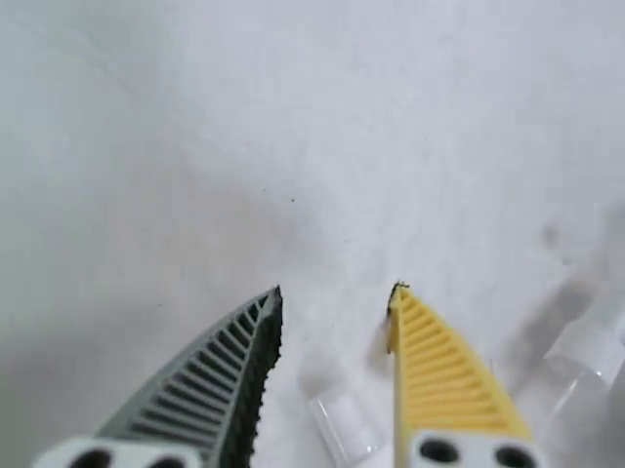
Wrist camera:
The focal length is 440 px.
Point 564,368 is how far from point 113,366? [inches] Approx. 7 in
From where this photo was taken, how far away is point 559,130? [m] Approx. 0.20 m
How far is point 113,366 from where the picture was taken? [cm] Approx. 17 cm
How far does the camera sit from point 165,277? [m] Approx. 0.18 m
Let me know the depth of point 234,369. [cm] Approx. 10 cm
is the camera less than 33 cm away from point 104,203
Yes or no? Yes
